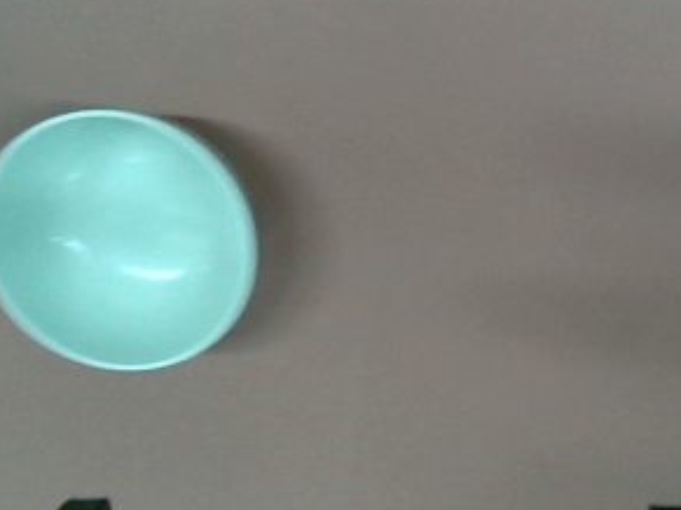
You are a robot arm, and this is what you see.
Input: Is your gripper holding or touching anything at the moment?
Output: No, my gripper isn't holding or touching anything that I can see.
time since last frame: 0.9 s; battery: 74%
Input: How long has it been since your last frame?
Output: 0.9 seconds
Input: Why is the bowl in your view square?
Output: It isn't square; it's round.
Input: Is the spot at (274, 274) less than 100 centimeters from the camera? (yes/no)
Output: Yes
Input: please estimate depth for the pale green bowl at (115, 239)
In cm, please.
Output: 50.9 centimeters
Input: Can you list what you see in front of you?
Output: I see a pale green bowl on a plain greyish-brown surface, with small dark tips at the bottom edge.
